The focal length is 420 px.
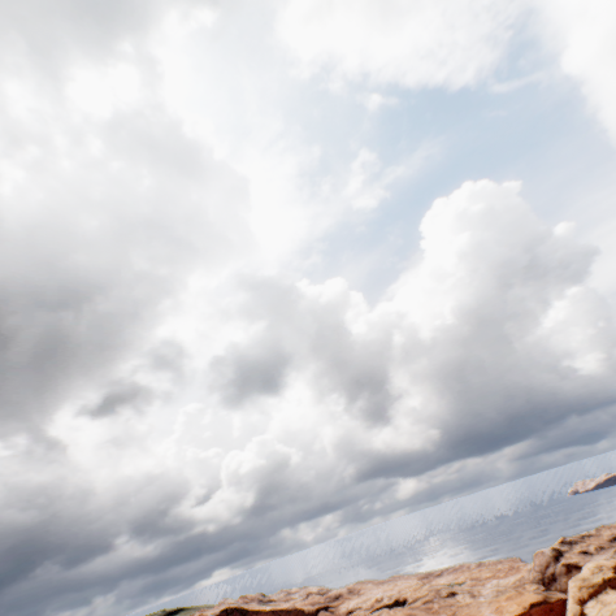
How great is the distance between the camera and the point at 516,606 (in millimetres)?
57235

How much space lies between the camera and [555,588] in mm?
68222

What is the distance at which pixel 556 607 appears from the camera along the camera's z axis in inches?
2176

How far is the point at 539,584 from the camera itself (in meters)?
70.8

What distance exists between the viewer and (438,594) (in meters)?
68.3

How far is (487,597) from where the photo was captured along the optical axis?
218 ft

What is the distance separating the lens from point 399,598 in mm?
71520

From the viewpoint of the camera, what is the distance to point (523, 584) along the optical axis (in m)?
73.4

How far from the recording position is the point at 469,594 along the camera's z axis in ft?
224
